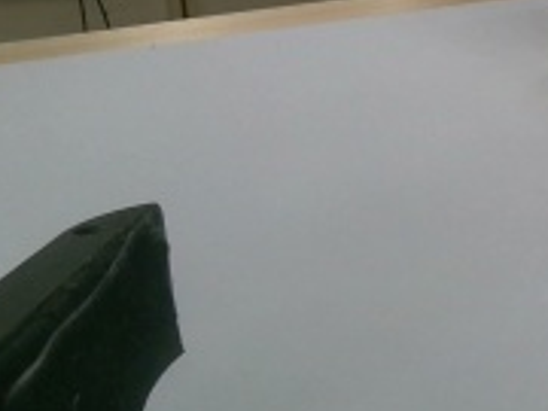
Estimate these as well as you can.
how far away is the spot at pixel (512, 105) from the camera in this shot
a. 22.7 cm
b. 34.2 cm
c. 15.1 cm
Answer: b
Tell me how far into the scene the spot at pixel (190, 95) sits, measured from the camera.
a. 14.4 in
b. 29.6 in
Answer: a
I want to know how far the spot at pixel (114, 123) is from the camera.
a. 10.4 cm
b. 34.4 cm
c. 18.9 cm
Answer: b
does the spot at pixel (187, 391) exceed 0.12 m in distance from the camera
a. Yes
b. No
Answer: a
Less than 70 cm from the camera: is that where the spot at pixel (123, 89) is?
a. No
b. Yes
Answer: b
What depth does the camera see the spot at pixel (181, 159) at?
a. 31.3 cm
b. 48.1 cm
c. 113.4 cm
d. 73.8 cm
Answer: a
